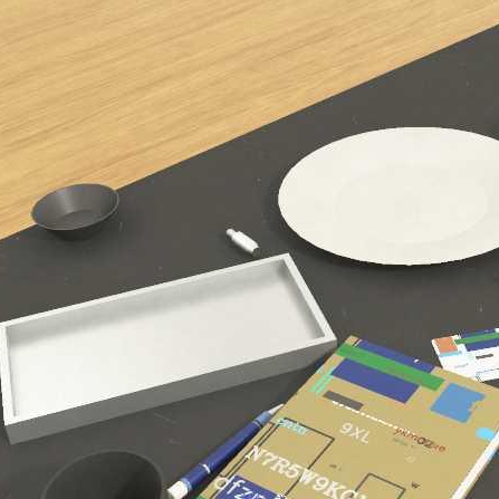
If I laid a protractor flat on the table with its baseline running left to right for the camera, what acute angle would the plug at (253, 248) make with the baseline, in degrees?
About 55°

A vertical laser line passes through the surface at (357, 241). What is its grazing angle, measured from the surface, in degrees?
About 73°

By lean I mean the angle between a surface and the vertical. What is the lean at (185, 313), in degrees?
About 90°

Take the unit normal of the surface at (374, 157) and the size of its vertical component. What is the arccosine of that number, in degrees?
About 17°

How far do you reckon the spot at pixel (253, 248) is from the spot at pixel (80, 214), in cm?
About 19 cm

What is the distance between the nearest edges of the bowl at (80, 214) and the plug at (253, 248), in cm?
About 11 cm

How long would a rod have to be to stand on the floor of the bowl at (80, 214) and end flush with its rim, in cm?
About 2 cm

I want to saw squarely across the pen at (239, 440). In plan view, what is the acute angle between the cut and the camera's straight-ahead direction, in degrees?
About 46°

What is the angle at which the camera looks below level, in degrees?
About 34°

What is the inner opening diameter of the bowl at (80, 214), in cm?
About 8 cm

